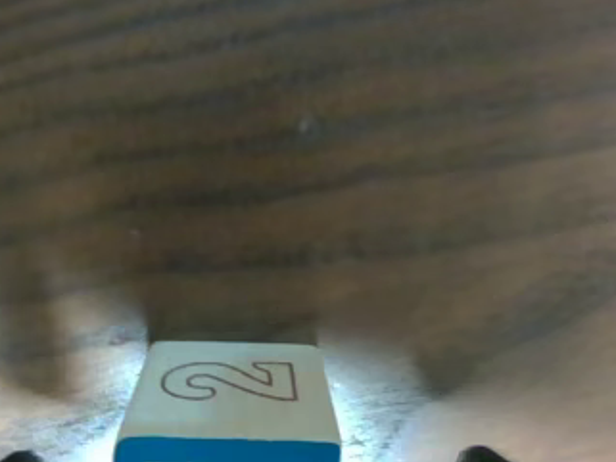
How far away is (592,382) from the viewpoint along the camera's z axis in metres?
0.115

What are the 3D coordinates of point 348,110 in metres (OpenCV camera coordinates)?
(0.006, -0.019, 0.100)

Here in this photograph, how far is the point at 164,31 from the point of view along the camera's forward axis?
95 millimetres

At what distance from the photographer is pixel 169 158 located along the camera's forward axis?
99mm

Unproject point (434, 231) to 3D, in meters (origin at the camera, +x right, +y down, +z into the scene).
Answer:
(0.021, 0.000, 0.106)

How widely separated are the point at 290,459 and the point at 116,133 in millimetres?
56

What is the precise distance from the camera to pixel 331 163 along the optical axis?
102 millimetres

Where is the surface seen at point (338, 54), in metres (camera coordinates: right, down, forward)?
(0.004, -0.027, 0.098)

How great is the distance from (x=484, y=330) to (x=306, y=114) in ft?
0.159

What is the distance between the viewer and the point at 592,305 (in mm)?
111

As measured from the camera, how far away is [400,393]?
0.112m

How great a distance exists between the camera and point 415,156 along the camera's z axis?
103mm

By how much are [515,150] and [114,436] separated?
85mm

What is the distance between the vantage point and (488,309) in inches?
4.32

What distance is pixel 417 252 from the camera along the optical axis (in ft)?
0.349

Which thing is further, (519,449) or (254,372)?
(519,449)

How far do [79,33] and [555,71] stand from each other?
73 millimetres

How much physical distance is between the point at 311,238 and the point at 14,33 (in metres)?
0.056
